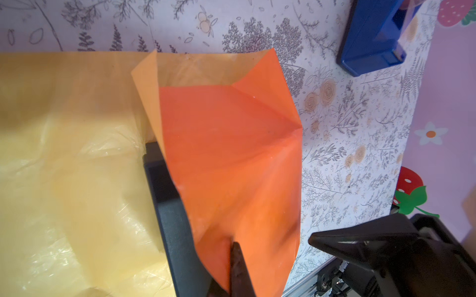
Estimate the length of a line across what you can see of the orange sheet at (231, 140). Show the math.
Physical size ≈ 22.0 cm
Edge pixels: (200, 54), (284, 284)
Apparent size = √((284 − 200)² + (284 − 54)²) = 245 px
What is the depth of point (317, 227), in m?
0.354
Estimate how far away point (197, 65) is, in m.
0.170
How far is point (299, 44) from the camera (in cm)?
22.5
